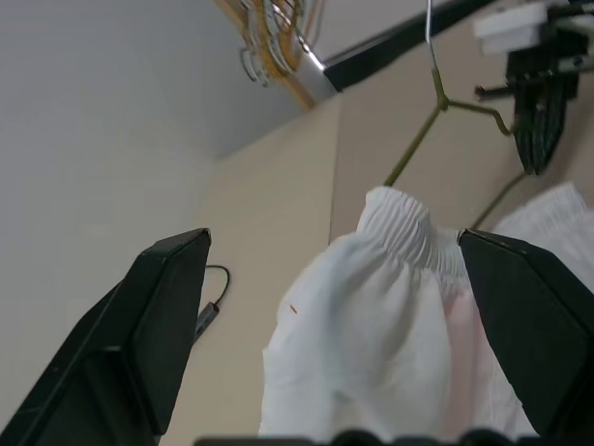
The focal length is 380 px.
Depth reading at the surface at (126, 400)?
A: 13.0 cm
B: 6.6 cm
B: 6.6 cm
i need the depth for the surface at (340, 200)
A: 119.1 cm
B: 55.9 cm
B: 55.9 cm
I want to know how far the surface at (573, 283) is from the camera.
A: 3.6 cm
B: 1.9 cm
C: 7.1 cm
D: 13.7 cm
C: 7.1 cm
Need depth of the surface at (131, 430) from the camera.
A: 6.9 cm
B: 12.6 cm
A: 6.9 cm
What's the distance to the surface at (143, 341) from the camera position?
A: 4.0 cm
B: 6.4 cm
C: 1.6 cm
D: 2.5 cm
B: 6.4 cm
depth of the surface at (114, 346)
A: 2.7 cm
B: 6.0 cm
C: 4.1 cm
B: 6.0 cm
